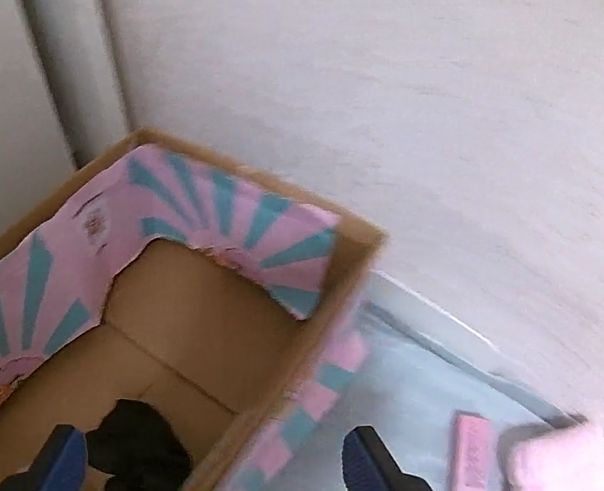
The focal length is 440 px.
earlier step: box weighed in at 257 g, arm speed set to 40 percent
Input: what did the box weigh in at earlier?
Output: 257 g
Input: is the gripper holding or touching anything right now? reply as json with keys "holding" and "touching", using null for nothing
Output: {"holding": null, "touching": null}
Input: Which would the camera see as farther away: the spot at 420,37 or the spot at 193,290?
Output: the spot at 193,290
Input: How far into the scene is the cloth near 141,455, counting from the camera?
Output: about 0.196 m
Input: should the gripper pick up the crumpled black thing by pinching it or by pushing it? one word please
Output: pinching
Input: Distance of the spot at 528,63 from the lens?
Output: about 0.148 m
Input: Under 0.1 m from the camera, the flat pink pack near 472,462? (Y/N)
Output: N
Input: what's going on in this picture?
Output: an open cardboard box with pink and teal striped trim and something black inside sits by a pale wall, with a flat pink item and a fluffy-looking pink thing on the light blue surface beside it.
